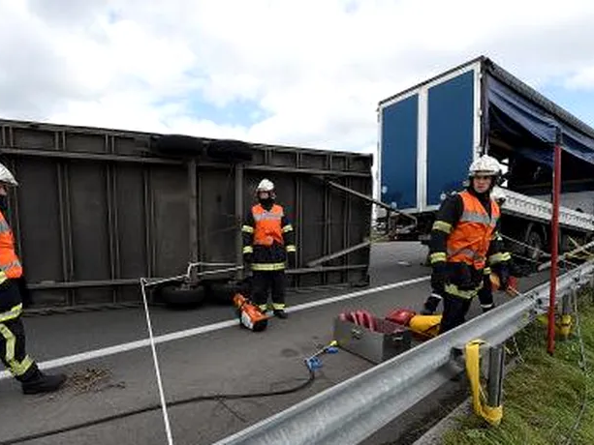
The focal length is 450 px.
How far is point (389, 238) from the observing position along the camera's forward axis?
8.56 meters

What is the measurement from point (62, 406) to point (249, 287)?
3.21 m

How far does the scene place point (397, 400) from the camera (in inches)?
78.1

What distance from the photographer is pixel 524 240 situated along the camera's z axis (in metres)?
8.97

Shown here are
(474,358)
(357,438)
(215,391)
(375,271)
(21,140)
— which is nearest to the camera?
(357,438)

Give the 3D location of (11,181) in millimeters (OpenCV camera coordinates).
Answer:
(-2158, -312, 3524)

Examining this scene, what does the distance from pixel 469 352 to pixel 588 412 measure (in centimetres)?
105

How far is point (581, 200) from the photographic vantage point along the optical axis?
37.6ft

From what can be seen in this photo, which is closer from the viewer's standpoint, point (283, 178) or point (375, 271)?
point (283, 178)

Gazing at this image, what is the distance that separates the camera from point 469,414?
2.55m

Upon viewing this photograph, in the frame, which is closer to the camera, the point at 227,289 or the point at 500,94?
the point at 227,289

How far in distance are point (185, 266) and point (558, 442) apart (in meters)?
4.94

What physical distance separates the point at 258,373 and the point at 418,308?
2.98m

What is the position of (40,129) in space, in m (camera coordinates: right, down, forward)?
(-2.99, -1.09, 5.42)

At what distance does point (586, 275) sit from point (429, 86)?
447 cm

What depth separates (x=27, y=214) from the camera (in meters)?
5.52

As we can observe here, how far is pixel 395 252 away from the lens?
13067 millimetres

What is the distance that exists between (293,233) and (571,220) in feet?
23.7

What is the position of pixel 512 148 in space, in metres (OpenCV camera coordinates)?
(4.93, -1.70, 9.94)

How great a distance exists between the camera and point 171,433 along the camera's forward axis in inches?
106

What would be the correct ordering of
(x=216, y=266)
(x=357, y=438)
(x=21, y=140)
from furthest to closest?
(x=216, y=266)
(x=21, y=140)
(x=357, y=438)

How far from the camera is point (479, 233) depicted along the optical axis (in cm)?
390

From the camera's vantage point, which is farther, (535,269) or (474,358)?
(535,269)
